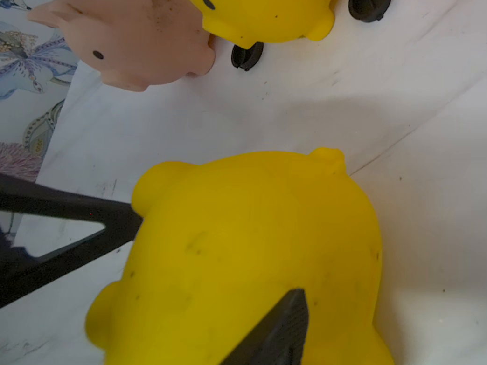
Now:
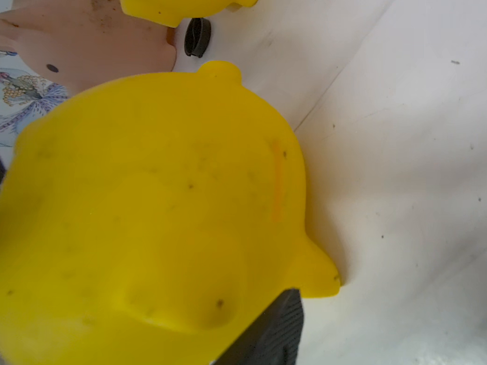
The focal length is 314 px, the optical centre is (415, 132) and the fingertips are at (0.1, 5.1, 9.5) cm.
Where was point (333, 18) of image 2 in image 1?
[410, 81]
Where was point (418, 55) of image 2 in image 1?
out of view
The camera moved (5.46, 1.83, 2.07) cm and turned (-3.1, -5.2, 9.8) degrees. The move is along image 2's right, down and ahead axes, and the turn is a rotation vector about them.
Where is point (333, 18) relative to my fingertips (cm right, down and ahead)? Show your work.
In image 1: (410, 81)
Lens distortion: small
Without the rotation = (410, 81) rotated by (3.1, 5.2, -9.8) degrees = (428, 63)
Shift in x = 428 - 333 = 95 px
Pixels from centre = 428 - 415 = 13 px
Depth = (focal length · move right - pixels from centre · move ahead) / shift = (314 · 5.46 - 13 · 2.07) / 95 = (1714.44 - 26.91) / 95 = 1687.53 / 95 = 17.8 cm
Right of the camera ≈ -4.6 cm
Down from the camera ≈ -6.0 cm
Offset = (right, down, depth) - fingertips = (-4.6, -6.0, 17.8) - (0.1, 5.1, 9.5) = (-4.7, -11.1, 8.3) cm
Would closing now pinch that exact spot? no
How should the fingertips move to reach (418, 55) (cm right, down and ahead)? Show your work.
In image 1: out of view, so can't triangulate
Depth by eye ≈ 13.9 cm
Right of the camera ≈ 0.1 cm
Down from the camera ≈ -3.2 cm
Offset = (right, down, depth) - fingertips = (0.1, -3.2, 13.9) - (0.1, 5.1, 9.5) = (0.0, -8.3, 4.4) cm
Would closing now pinch that exact spot? no
